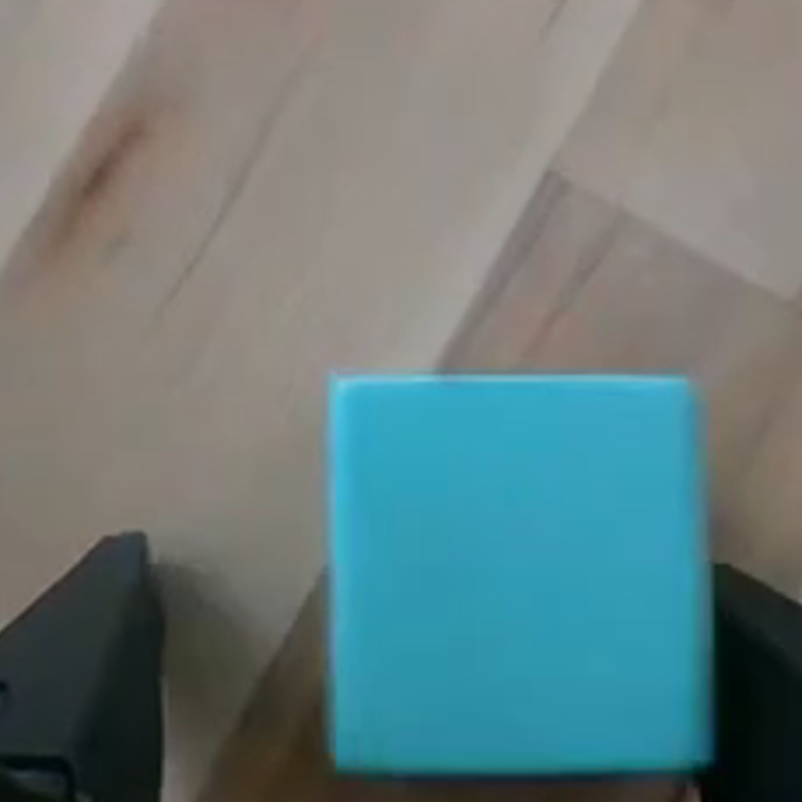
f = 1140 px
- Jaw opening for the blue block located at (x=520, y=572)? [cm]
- Roughly 2.8 centimeters.
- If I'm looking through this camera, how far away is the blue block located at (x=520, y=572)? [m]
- 0.084 meters from the camera.
